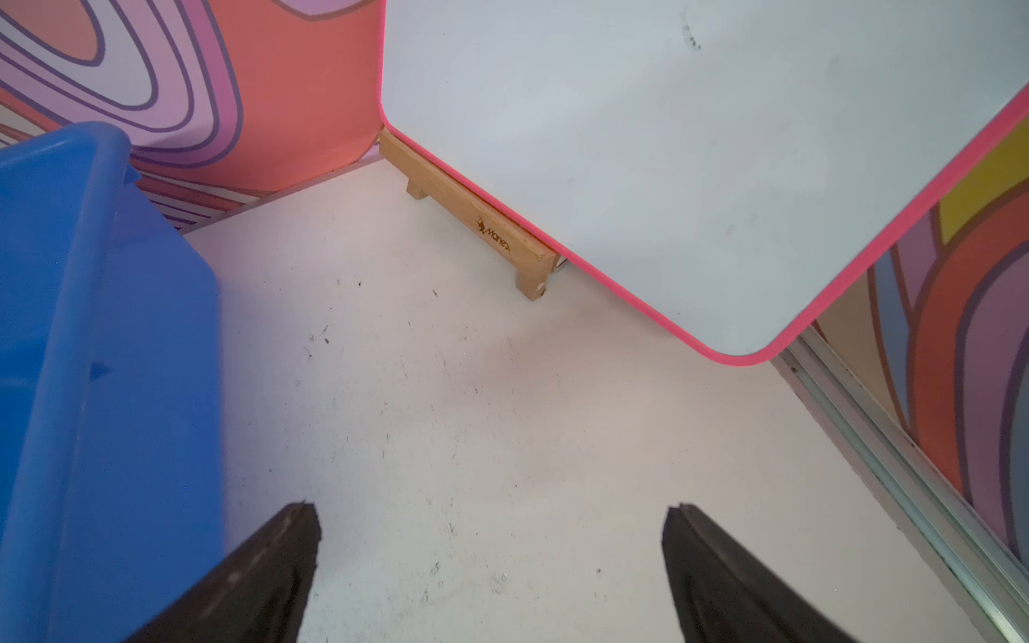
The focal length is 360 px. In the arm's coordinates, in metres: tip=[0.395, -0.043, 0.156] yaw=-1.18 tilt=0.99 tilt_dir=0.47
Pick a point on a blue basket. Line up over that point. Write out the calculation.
Blue basket: pixel (109, 291)
Where the gripper would land: (524, 536)
Offset right in the picture: about -0.229 m
Offset up in the picture: about 0.109 m
Picture right, in the arm's axes = (cos(yaw), sin(yaw)) = (cos(-1.18), sin(-1.18)) = (0.381, -0.925)
Picture up, in the arm's axes = (-sin(yaw), cos(yaw)) = (0.925, 0.381)
Move = offset right * picture right + offset up * picture up = -0.229 * (0.381, -0.925) + 0.109 * (0.925, 0.381) = (0.014, 0.253) m
Target = tip + move = (0.395, -0.043) + (0.014, 0.253) = (0.409, 0.210) m
Distance to move = sqrt(0.014^2 + 0.253^2) = 0.253 m
Lined up before moving (within 0.02 m)? 0.253 >= 0.02, so no
